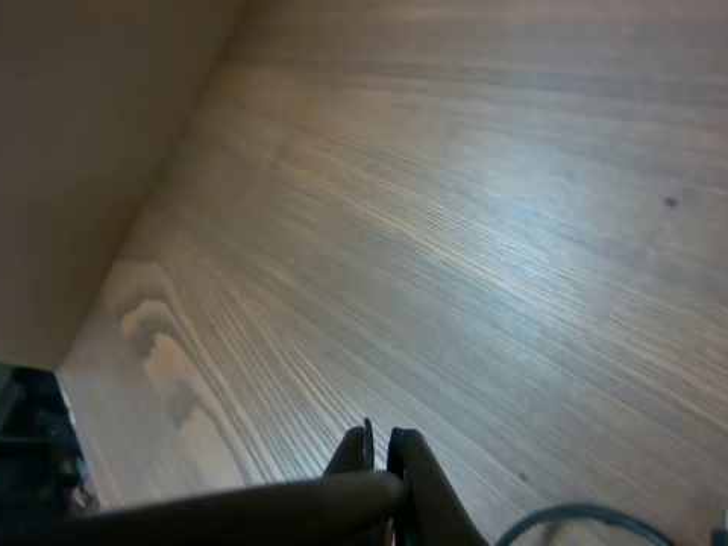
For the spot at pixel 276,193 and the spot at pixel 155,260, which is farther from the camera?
The spot at pixel 155,260.

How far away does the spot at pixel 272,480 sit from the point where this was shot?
39 cm.

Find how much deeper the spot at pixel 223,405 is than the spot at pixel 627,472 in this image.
22 cm.

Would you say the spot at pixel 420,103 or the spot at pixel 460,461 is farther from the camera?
The spot at pixel 420,103.

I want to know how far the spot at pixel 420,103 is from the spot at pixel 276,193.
18 cm.

